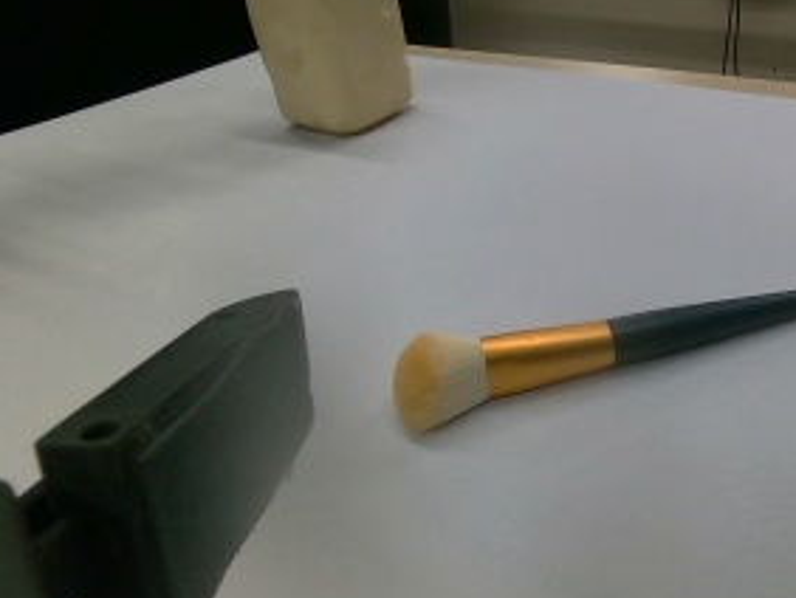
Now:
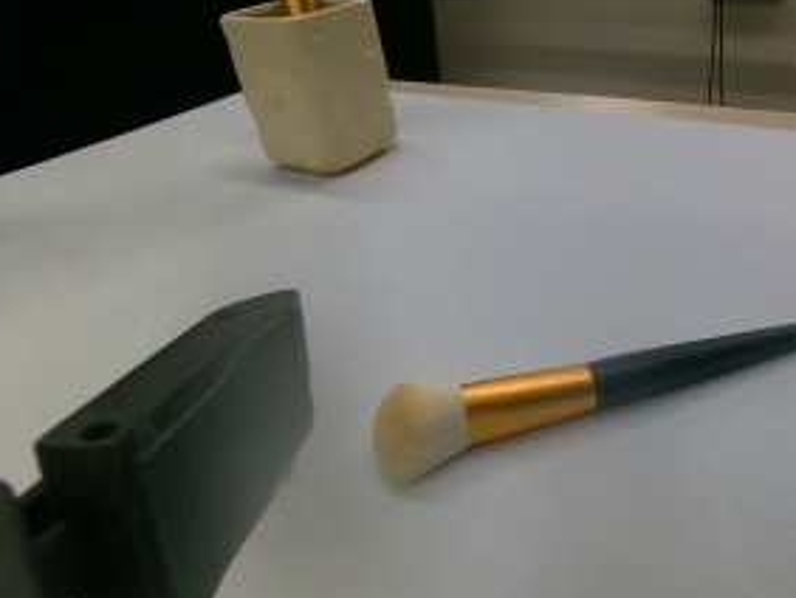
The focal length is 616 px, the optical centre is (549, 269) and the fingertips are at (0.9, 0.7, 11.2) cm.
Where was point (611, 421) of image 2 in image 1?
[629, 378]
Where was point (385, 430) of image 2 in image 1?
[405, 379]
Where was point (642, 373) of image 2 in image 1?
[660, 332]
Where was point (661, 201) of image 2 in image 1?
[678, 166]
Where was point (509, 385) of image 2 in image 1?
[529, 339]
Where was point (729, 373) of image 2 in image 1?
[748, 334]
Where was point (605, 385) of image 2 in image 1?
[624, 341]
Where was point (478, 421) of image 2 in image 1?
[497, 373]
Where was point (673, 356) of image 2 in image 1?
[691, 316]
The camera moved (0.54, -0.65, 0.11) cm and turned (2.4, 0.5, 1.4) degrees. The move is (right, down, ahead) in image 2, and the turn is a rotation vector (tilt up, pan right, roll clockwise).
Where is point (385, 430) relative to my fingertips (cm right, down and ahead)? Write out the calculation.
Same point in image 1: (405, 379)
Lens distortion: small
Without the rotation = (405, 379) rotated by (-2.4, -0.5, -1.4) degrees = (401, 410)
Shift in y = 410 - 430 = -20 px
Pixels from centre = 410 - 269 = 141 px
Depth = (focal length * move down - pixels from centre * move ahead) / shift = (616 * (-0.65) - 141 * 0.11) / (-20) = (-400.4 - 15.51) / (-20) = -415.91 / (-20) = 20.8 cm
Right of the camera = (x - centre x) * depth / focal length = (385 - 549) * 20.8 / 616 = -5.5 cm
Down from the camera = (y - centre y) * depth / focal length = (430 - 269) * 20.8 / 616 = 5.4 cm
Offset = (right, down, depth) - fingertips = (-5.5, 5.4, 20.8) - (0.9, 0.7, 11.2) = (-6.4, 4.7, 9.6) cm
Between the fingers? no
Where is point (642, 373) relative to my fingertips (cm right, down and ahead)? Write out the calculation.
Same point in image 1: (660, 332)
Lens distortion: small
Without the rotation = (660, 332) rotated by (-2.4, -0.5, -1.4) degrees = (657, 355)
Shift in y = 355 - 373 = -18 px
Pixels from centre = 355 - 269 = 86 px
Depth = (focal length * move down - pixels from centre * move ahead) / shift = (616 * (-0.65) - 86 * 0.11) / (-18) = (-400.4 - 9.46) / (-18) = -409.86 / (-18) = 22.8 cm
Right of the camera = (x - centre x) * depth / focal length = (642 - 549) * 22.8 / 616 = 3.4 cm
Down from the camera = (y - centre y) * depth / focal length = (373 - 269) * 22.8 / 616 = 3.8 cm
Offset = (right, down, depth) - fingertips = (3.4, 3.8, 22.8) - (0.9, 0.7, 11.2) = (2.5, 3.1, 11.6) cm
Between the fingers? no
